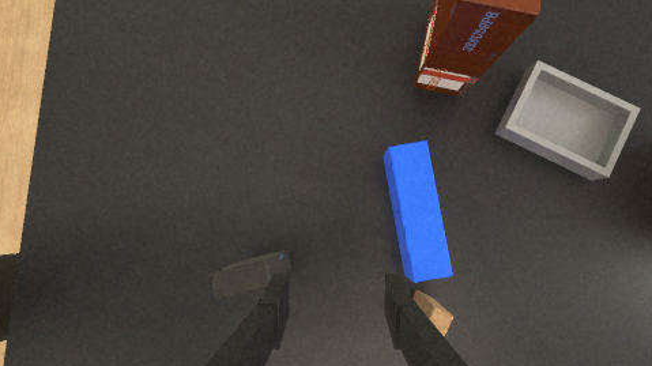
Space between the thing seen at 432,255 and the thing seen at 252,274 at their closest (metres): 0.08 m
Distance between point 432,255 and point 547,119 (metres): 0.14 m
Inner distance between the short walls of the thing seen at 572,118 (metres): 0.07 m
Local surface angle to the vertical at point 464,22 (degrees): 0°
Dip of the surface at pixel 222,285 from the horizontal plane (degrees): 0°
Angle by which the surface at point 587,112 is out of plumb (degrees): 89°
